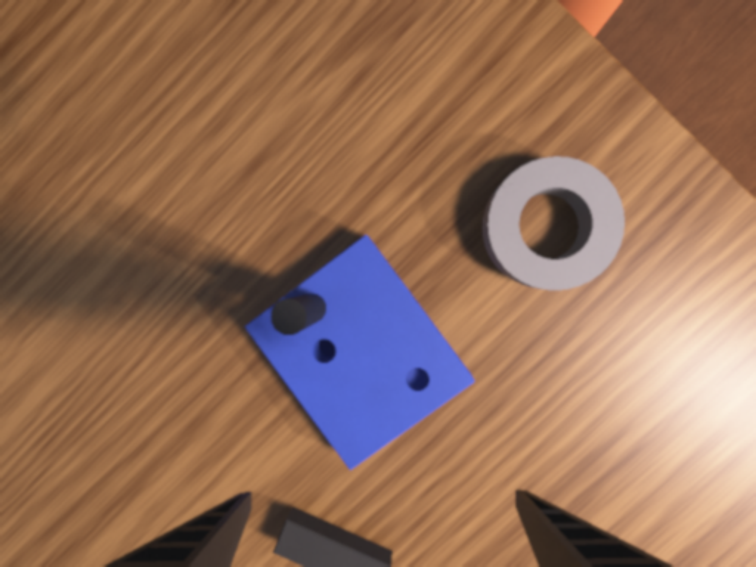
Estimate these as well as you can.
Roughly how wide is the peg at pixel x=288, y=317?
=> 0.014 meters
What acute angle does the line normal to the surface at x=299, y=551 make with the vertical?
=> 0°
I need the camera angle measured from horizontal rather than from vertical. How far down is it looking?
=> 85°
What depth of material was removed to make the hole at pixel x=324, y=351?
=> 0.016 meters
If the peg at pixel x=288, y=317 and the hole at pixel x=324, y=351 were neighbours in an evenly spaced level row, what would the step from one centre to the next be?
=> 0.021 meters
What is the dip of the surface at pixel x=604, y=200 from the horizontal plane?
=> 0°
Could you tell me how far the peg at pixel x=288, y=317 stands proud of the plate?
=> 0.042 meters
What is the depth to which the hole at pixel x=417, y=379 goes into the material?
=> 0.008 meters
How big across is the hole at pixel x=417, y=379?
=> 0.011 meters
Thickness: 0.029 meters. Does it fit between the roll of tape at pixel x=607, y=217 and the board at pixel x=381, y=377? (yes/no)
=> yes
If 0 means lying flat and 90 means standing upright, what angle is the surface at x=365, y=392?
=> 0°
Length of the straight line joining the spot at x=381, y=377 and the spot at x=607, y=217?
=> 0.123 meters
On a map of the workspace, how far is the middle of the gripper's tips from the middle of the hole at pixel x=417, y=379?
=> 0.011 meters
